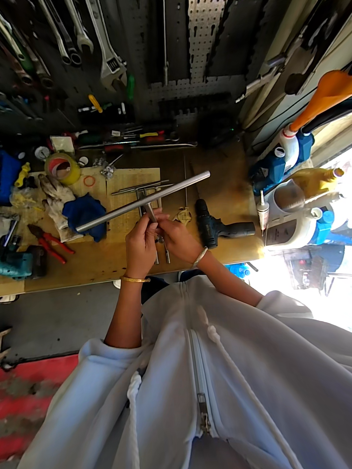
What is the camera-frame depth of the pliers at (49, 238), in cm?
62.7
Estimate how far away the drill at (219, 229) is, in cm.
63.7
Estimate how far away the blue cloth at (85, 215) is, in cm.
61.1
